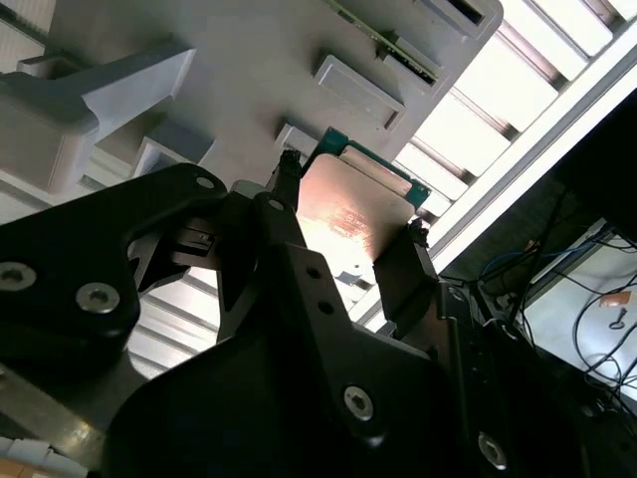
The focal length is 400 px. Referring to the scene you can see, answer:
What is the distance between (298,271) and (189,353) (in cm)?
34.1

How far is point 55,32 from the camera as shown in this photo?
23.0 cm

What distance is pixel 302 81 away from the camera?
0.241 m

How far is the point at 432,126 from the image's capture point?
26.2 centimetres

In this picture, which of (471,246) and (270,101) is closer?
(270,101)

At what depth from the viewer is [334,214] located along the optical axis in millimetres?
144

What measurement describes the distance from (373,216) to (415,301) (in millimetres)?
34

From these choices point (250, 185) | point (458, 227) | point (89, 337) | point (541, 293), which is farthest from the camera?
point (541, 293)

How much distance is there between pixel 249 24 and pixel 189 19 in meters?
0.034

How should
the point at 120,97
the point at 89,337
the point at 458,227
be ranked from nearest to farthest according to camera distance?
the point at 89,337 < the point at 120,97 < the point at 458,227

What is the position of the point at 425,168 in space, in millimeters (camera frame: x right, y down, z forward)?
(77, -48, 278)

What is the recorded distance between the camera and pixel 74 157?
0.125 m

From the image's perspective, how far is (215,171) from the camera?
0.902ft

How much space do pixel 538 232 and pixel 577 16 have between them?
1.211 meters

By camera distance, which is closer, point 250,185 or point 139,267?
point 139,267

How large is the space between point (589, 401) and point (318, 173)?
76.42 inches

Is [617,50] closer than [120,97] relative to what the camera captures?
No

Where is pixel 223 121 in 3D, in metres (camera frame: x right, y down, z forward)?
(-0.061, -0.075, 0.256)

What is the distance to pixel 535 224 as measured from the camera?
1.273 meters

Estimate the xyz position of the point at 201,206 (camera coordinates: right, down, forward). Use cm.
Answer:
(-2.9, -0.8, 10.0)

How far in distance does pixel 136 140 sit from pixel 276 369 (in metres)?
0.241

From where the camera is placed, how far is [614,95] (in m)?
0.249

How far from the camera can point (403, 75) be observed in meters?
0.220
